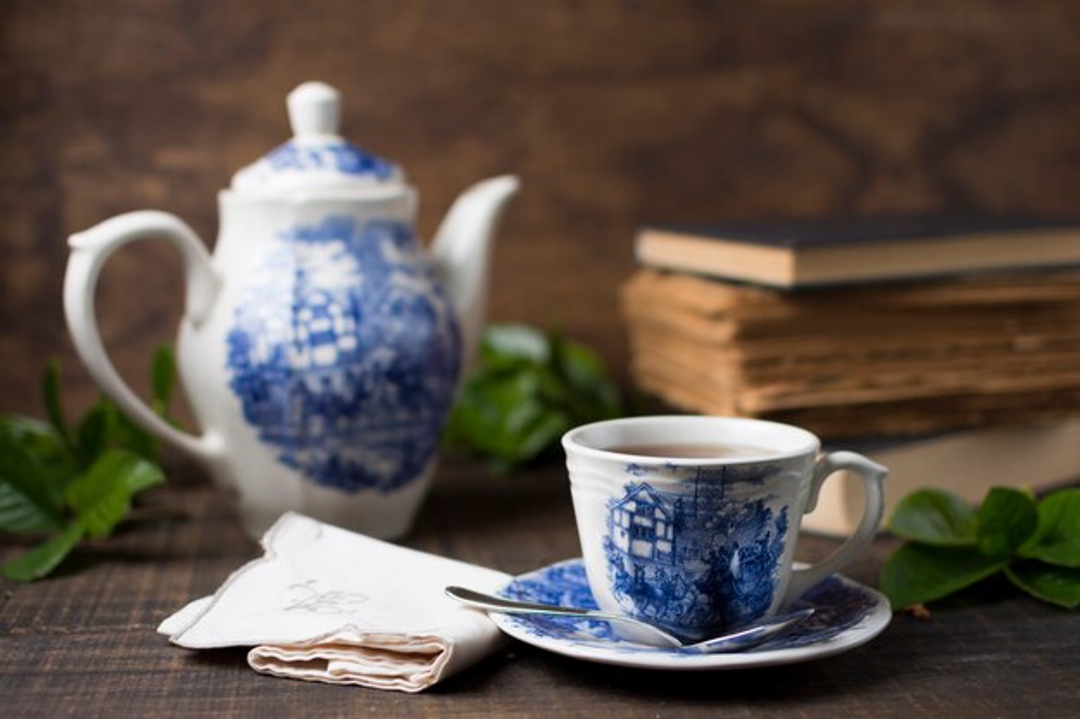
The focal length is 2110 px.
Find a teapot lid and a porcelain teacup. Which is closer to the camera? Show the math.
Teapot lid: at (316, 152), depth ≈ 99.8 cm
Porcelain teacup: at (704, 516), depth ≈ 78.1 cm
Depths: 78.1 < 99.8
Closer to the camera: porcelain teacup
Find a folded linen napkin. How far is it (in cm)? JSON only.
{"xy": [344, 609], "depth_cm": 82.2}
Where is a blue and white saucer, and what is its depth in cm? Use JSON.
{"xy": [604, 645], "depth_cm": 78.6}
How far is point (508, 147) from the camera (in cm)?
127.5
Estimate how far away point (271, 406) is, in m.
0.969
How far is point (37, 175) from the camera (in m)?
1.220
